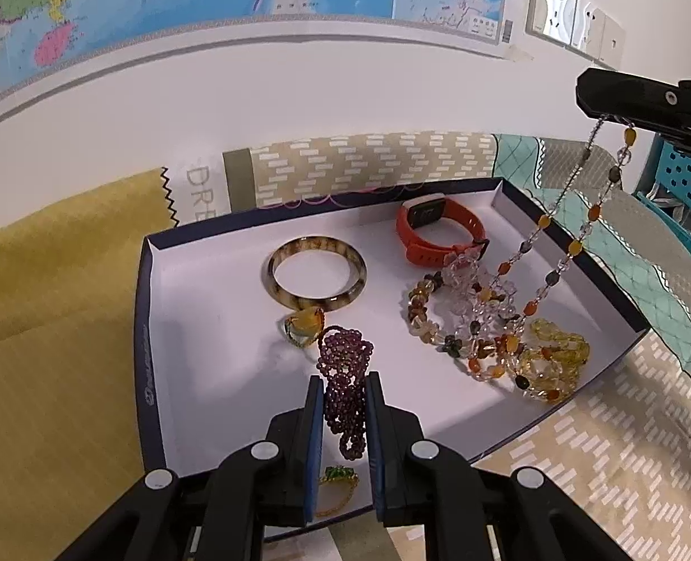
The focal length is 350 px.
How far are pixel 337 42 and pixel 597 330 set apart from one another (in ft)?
0.998

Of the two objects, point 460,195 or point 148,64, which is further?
point 460,195

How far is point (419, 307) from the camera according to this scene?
197mm

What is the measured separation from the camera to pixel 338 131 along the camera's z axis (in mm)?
295

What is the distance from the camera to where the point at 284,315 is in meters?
0.191

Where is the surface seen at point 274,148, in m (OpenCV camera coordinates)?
(-0.058, -0.110, 0.267)

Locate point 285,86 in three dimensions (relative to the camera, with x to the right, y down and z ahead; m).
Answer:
(-0.048, -0.162, 0.249)

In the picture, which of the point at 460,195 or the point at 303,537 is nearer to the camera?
the point at 303,537

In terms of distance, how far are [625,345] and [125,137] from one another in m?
0.410

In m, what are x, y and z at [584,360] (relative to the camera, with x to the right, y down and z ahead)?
(0.146, 0.046, 0.169)

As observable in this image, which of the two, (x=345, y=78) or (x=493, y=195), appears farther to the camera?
(x=493, y=195)

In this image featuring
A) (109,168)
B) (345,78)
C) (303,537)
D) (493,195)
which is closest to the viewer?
(303,537)

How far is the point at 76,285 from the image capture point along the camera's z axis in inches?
8.11

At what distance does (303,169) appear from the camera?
0.280 metres

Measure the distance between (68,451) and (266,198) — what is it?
0.785 feet

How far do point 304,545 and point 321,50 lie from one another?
32.6 centimetres

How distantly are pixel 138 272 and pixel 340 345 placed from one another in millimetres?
126

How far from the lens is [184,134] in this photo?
24.0cm

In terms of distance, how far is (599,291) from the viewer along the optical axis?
0.681ft

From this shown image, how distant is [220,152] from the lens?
0.260 metres

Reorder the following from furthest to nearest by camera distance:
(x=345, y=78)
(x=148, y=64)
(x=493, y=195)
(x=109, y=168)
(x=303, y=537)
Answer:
(x=493, y=195)
(x=345, y=78)
(x=109, y=168)
(x=148, y=64)
(x=303, y=537)

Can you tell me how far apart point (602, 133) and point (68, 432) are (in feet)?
2.452

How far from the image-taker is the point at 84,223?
0.218 metres
